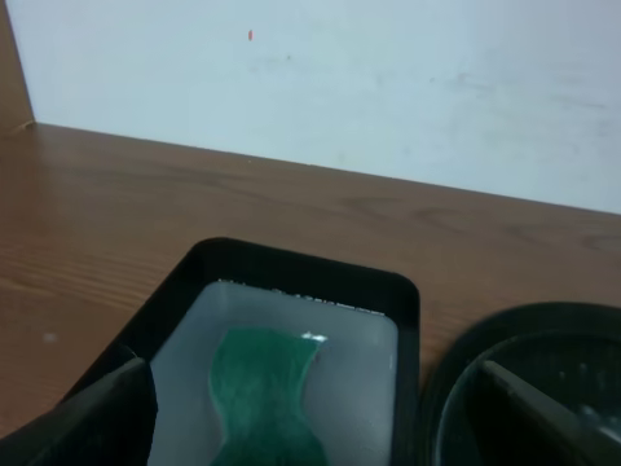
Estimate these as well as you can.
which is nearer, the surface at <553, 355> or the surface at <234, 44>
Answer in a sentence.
The nearer to the camera, of the surface at <553, 355> and the surface at <234, 44>, is the surface at <553, 355>.
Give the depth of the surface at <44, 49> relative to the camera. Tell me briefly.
The surface at <44, 49> sits 0.597 m from the camera.
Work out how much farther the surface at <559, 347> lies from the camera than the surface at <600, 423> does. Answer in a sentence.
The difference in camera distance, the surface at <559, 347> minus the surface at <600, 423>, is 0.057 m.
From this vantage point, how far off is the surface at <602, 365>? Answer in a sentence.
The photo places the surface at <602, 365> at a depth of 0.324 m.
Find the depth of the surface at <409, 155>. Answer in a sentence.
The camera sees the surface at <409, 155> at a depth of 0.581 m.
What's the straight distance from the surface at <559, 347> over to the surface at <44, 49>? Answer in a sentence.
Between the surface at <559, 347> and the surface at <44, 49>, the distance is 0.730 m.
